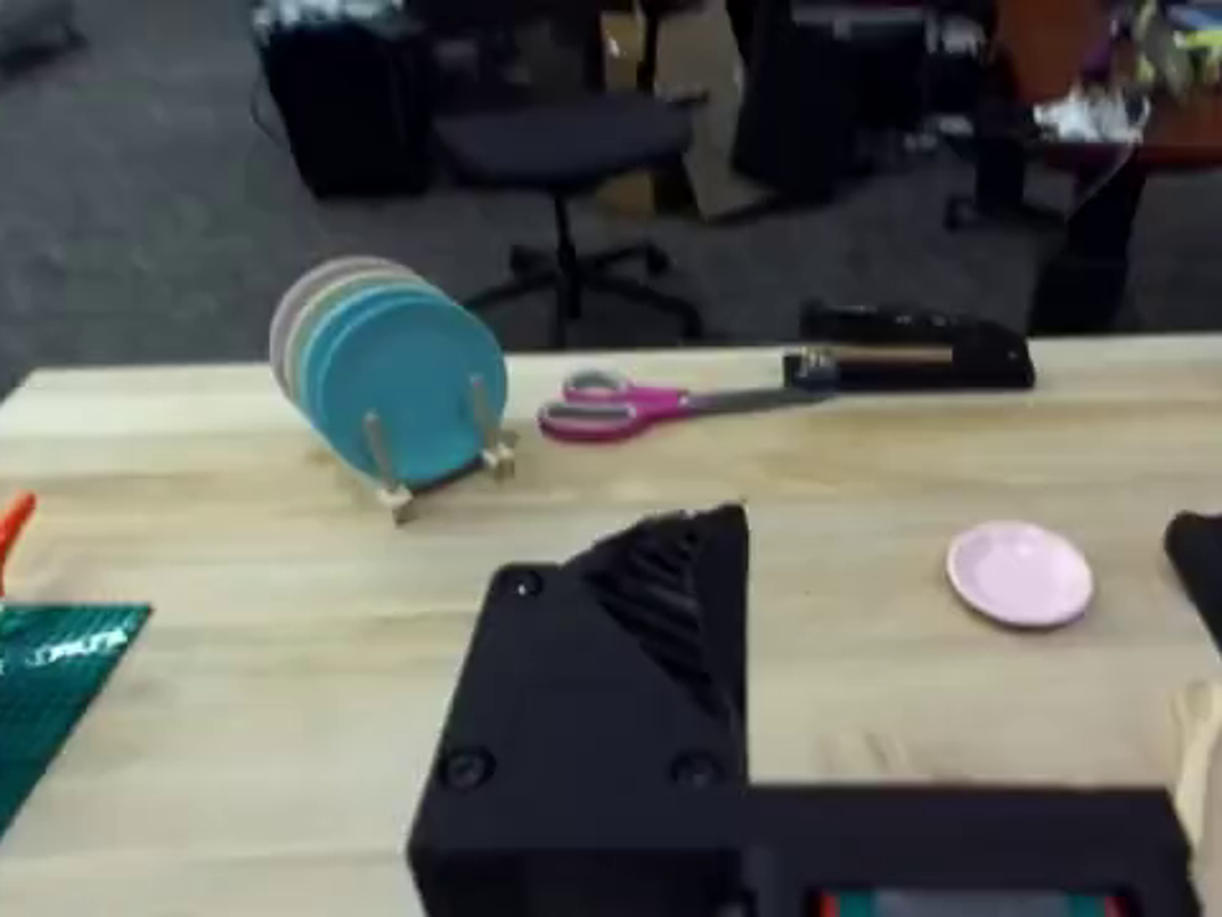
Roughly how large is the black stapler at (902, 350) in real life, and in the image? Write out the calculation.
True size ≈ 16.2 cm
Opposite edges: (809, 345), (1030, 358)
Apparent size = √((1030 - 809)² + (358 - 345)²) = 221 px
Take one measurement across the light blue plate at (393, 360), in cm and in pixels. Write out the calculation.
True size ≈ 11.3 cm
Opposite edges: (321, 329), (480, 435)
Apparent size = √((480 - 321)² + (435 - 329)²) = 191 px
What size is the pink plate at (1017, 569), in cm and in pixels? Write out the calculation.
True size ≈ 7.8 cm
Opposite edges: (950, 575), (1090, 575)
Apparent size = 1090 - 950 = 140 px
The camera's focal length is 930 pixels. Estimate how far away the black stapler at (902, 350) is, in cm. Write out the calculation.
Distance = focal length × true size / apparent size = 930 × 16.2 / 221 = 68.2 cm
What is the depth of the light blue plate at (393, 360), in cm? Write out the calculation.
Distance = focal length × true size / apparent size = 930 × 11.3 / 191 = 55.0 cm
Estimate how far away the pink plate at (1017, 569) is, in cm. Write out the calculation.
Distance = focal length × true size / apparent size = 930 × 7.8 / 140 = 51.8 cm
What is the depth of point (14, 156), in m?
3.646
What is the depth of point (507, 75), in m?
3.248
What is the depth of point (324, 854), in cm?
40.2
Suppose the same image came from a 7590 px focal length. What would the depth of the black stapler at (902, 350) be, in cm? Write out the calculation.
Distance = focal length × true size / apparent size = 7590 × 16.2 / 221 = 556.4 cm
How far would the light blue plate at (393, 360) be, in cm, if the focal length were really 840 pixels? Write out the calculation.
Distance = focal length × true size / apparent size = 840 × 11.3 / 191 = 49.7 cm
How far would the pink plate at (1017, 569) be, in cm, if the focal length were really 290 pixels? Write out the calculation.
Distance = focal length × true size / apparent size = 290 × 7.8 / 140 = 16.2 cm
